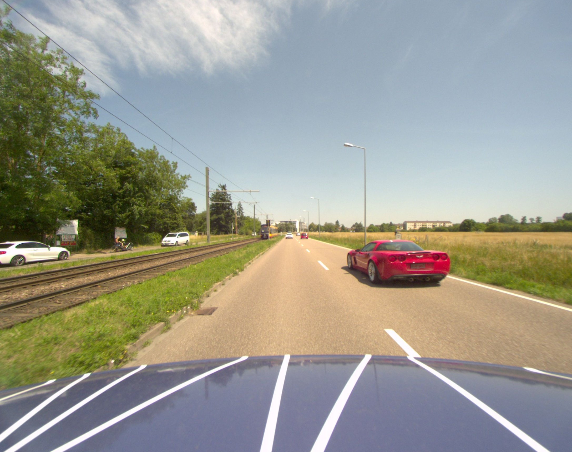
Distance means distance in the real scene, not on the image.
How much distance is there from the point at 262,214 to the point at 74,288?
7204 centimetres

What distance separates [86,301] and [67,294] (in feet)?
2.62

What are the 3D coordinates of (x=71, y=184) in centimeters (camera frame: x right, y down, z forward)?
(-1735, -337, 1972)

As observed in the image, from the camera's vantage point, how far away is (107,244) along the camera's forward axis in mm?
25457

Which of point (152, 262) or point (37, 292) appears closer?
point (37, 292)

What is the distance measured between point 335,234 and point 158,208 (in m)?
28.6

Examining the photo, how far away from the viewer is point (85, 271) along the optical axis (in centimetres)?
1149

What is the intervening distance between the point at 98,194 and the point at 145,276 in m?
18.2

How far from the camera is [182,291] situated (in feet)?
20.1

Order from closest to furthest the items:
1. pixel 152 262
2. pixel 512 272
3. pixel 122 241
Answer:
pixel 512 272 → pixel 152 262 → pixel 122 241

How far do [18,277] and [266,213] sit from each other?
70415 millimetres

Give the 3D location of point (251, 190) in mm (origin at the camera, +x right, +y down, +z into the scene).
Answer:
(-4867, -5047, 34260)

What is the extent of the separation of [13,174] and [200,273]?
1805cm

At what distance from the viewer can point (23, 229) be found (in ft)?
59.3

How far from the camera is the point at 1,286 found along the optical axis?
324 inches

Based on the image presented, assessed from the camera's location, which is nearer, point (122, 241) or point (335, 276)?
point (335, 276)

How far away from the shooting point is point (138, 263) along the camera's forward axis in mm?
13282

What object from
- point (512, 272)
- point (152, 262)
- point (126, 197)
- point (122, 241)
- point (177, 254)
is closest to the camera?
point (512, 272)

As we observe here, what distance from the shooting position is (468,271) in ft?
15.5

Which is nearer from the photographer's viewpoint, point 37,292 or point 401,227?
point 37,292

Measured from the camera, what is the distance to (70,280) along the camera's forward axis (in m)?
9.18

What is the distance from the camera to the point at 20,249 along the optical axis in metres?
14.0

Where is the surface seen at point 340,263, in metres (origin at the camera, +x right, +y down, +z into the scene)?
(2.79, 1.91, 12.02)
